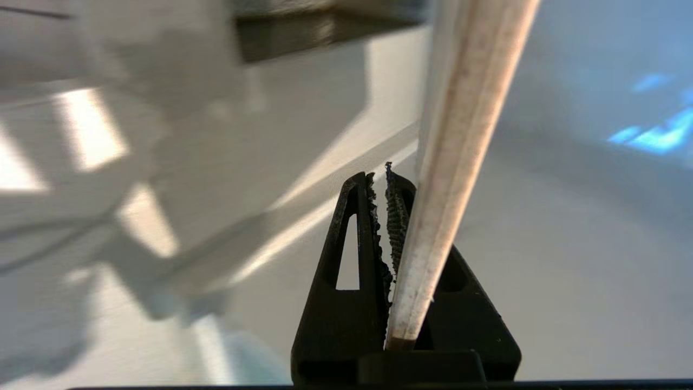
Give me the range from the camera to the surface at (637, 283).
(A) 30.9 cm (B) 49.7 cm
(A)
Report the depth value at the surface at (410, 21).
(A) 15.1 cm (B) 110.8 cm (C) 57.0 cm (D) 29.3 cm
(C)
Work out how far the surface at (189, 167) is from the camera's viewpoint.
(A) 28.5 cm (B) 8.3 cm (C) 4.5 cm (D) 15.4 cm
(A)
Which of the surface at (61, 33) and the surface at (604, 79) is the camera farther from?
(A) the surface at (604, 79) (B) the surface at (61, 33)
(A)
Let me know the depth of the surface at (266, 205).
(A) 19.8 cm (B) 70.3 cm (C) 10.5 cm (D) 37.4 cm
(D)
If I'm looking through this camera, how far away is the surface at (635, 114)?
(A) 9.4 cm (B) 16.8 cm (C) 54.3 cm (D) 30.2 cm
(C)
